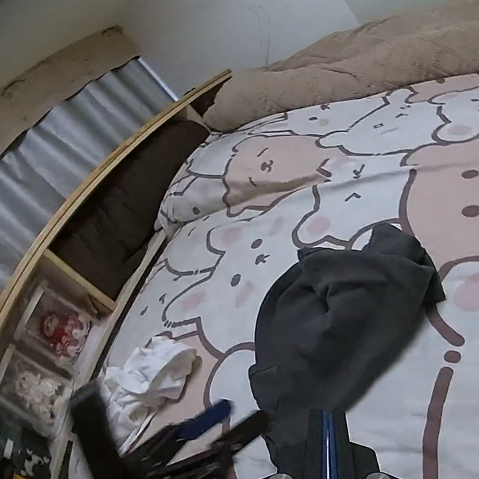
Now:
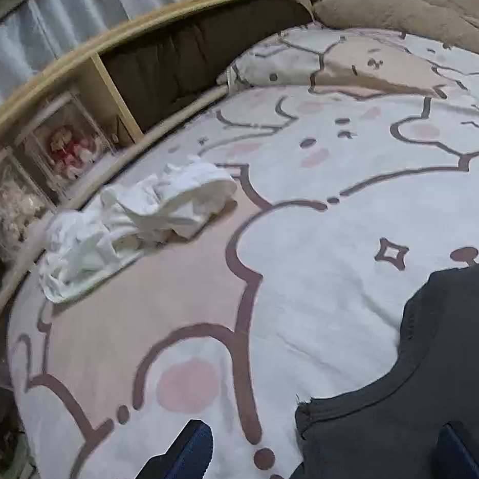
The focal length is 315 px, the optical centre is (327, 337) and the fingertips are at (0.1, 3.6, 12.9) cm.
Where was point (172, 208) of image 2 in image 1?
[158, 383]
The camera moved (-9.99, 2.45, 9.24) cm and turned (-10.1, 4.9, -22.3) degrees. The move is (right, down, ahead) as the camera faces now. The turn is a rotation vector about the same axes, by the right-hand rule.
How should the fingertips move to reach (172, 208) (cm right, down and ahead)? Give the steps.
Same point in image 1: (158, 383)
Lens distortion: too large to triangulate
Estimated depth ≈ 25.4 cm
Right of the camera ≈ -14.7 cm
Down from the camera ≈ -12.2 cm
From the fingertips = (right, down, depth) - fingertips = (-14.7, -12.2, 25.4) - (0.1, 3.6, 12.9) = (-14.8, -15.8, 12.5) cm
If I closed now, would that point be between the fingertips? no
